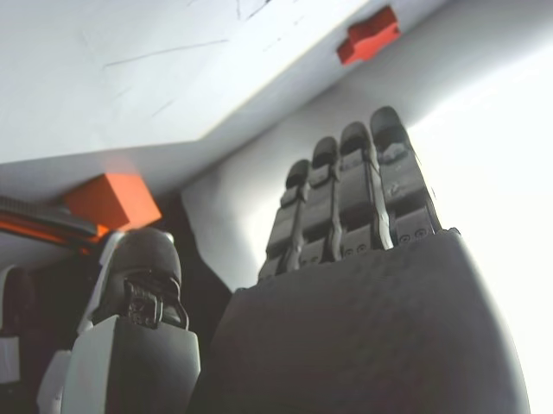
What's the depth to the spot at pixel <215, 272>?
59.3 cm.
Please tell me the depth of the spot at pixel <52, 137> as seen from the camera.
17.8 cm.
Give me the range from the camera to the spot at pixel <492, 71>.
29.4 cm.
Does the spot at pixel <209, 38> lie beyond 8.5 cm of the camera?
Yes.
